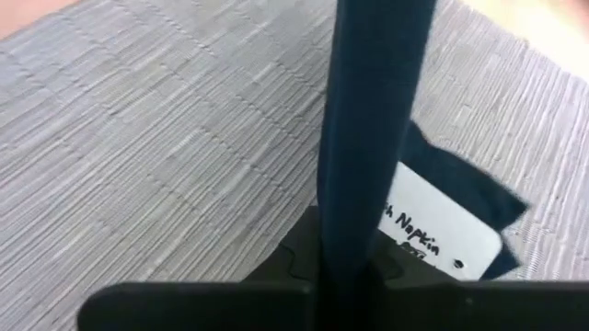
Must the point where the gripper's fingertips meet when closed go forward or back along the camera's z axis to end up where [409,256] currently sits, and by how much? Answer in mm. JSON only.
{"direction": "back", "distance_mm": 42}

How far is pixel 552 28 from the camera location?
0.212 meters

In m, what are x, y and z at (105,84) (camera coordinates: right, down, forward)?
(-0.084, -0.037, 0.131)

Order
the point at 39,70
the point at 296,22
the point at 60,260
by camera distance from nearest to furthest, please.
the point at 60,260
the point at 39,70
the point at 296,22

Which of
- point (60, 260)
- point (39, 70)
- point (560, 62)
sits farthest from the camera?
point (560, 62)

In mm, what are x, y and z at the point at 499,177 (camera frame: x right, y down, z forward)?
(106, 6, 154)

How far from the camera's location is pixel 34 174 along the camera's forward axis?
0.369 feet

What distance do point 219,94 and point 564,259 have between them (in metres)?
0.185

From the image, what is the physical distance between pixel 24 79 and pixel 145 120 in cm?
5.3

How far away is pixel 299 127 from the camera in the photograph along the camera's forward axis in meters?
0.142

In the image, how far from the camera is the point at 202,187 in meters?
0.123

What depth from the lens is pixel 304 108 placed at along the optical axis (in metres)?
0.147

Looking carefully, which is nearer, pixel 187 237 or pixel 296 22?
pixel 187 237

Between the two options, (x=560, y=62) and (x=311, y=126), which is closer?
(x=311, y=126)

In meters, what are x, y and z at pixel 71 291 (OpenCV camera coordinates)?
(-0.077, 0.043, 0.101)

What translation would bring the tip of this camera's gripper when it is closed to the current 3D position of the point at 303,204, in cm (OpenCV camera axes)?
(-0.7, -0.2, 1.9)

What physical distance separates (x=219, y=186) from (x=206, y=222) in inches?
0.61

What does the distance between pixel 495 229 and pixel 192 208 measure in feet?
0.447

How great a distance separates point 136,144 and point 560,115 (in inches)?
9.30

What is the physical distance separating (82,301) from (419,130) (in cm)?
16.0

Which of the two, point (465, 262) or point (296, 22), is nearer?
point (465, 262)

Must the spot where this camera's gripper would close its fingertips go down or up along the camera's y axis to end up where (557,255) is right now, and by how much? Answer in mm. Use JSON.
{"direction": "down", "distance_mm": 25}

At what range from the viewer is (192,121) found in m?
0.133

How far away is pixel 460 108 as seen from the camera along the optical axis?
0.545ft

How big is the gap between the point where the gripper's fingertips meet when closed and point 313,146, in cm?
4.1

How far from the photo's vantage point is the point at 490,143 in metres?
0.161

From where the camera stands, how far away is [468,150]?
15.6cm
